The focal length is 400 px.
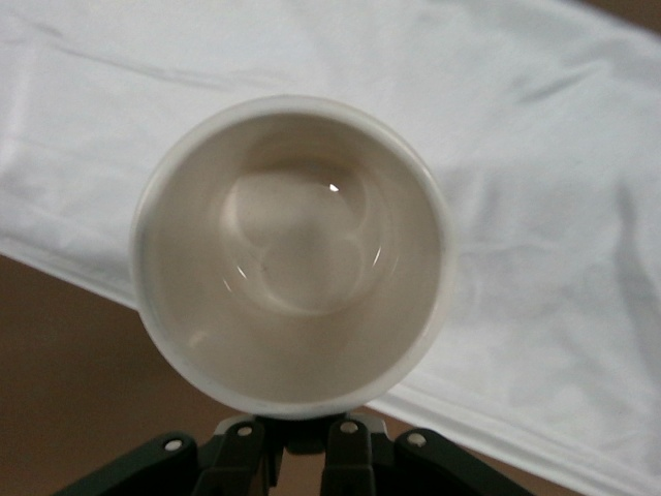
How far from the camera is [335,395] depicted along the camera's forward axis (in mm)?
136

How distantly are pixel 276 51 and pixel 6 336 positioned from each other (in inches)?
13.74

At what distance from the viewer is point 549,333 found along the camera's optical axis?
1.110 ft

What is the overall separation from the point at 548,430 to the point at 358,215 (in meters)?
0.30

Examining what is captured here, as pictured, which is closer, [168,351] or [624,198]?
[168,351]

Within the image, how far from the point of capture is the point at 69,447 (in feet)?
1.23

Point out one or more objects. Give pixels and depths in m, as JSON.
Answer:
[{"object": "mug", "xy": [294, 253], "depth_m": 0.191}]

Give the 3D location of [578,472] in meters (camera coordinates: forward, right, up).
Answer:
(0.356, 0.221, -0.201)

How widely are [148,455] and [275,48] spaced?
0.979 ft

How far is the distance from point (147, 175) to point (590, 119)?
1.179ft

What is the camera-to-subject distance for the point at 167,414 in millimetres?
367

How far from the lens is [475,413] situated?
0.35 metres

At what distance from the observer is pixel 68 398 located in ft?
1.21

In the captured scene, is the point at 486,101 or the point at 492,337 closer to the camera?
the point at 486,101

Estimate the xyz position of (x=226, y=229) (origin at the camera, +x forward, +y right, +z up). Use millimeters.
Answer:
(183, -49, 9)

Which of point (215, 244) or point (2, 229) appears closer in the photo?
point (215, 244)

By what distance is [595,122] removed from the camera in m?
0.31

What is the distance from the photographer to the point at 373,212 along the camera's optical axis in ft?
0.60
